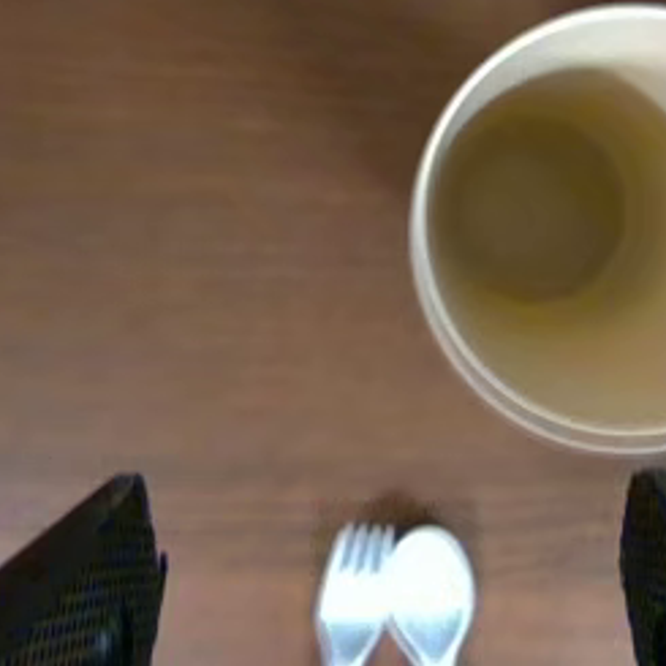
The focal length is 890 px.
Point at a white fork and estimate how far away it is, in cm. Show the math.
Position in the image: (352, 593)
Opposite edges: (319, 606), (387, 611)
Size in the image = √((387 - 319)² + (611 - 606)²) = 68 px
Real size ≈ 2.7 cm
Distance from the camera = focal length · real size / size in the image = 890 · 2.7 / 68 = 35.3 cm
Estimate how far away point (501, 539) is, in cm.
35.2
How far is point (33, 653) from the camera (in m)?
0.063
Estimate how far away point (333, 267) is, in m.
0.350
